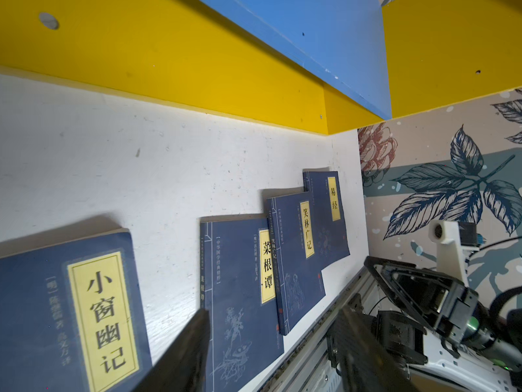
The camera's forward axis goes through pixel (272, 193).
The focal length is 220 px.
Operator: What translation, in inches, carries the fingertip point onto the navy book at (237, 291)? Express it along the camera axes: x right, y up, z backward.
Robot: [-1.6, -2.5, -6.8]
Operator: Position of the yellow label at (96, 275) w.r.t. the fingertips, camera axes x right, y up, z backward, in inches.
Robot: [-5.0, -0.2, -2.5]
